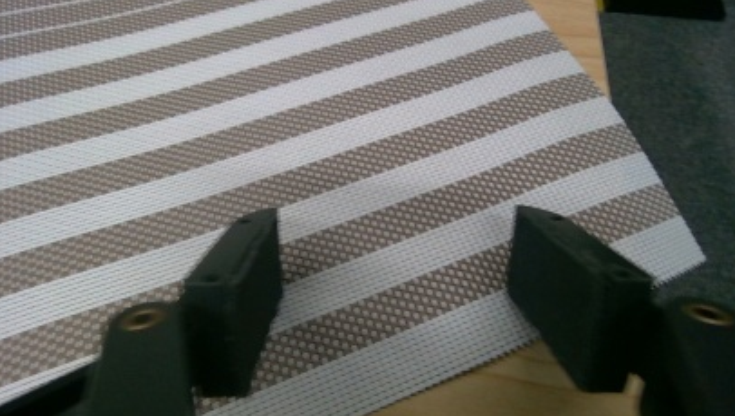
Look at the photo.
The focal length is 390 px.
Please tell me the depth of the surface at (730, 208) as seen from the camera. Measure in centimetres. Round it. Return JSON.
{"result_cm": 85}

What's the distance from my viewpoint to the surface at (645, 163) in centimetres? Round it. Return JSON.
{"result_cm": 13}

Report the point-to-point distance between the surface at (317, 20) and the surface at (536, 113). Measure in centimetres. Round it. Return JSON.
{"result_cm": 9}

